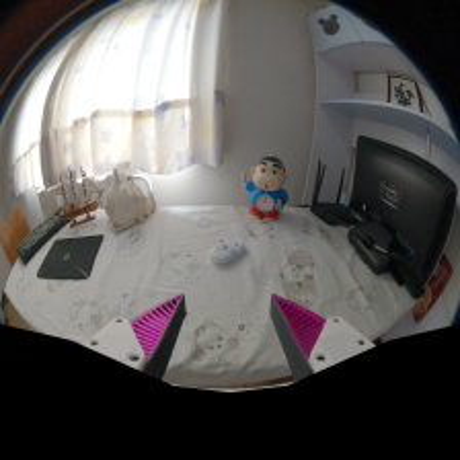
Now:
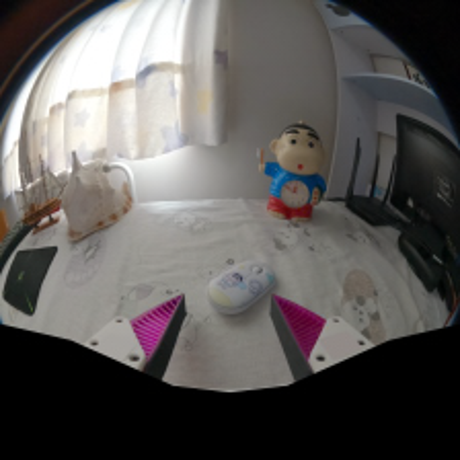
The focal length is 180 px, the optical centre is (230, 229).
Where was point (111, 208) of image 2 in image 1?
[144, 210]
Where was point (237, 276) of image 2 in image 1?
[224, 246]
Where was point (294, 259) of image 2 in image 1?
[259, 242]
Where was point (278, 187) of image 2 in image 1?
[254, 199]
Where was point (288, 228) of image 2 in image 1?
[259, 225]
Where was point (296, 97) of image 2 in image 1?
[278, 124]
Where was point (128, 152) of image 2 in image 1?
[149, 168]
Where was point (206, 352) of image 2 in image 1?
[207, 280]
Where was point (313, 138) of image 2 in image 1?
[276, 167]
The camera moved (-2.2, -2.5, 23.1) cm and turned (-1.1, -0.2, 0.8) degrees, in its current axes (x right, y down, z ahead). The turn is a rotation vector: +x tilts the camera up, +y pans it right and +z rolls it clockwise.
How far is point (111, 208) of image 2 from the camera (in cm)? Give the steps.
Same point in image 1: (144, 210)
Lens distortion: too large to triangulate
Estimated depth ≈ 35.9 cm
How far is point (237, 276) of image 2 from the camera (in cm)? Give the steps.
Same point in image 1: (224, 246)
Lens distortion: small
With the camera's turn undone = (224, 246) rotated by (1.1, 0.2, -0.8) degrees = (225, 243)
Shift in y = 243 - 276 = -33 px
Pixels from centre = 243 - 229 = 14 px
Depth = (focal length × move down - pixels from centre × move ahead) / shift = (180 × (-2.5) - 14 × 23.1) / (-33) = (-450 - 323.4) / (-33) = -773.4 / (-33) = 23.4 cm
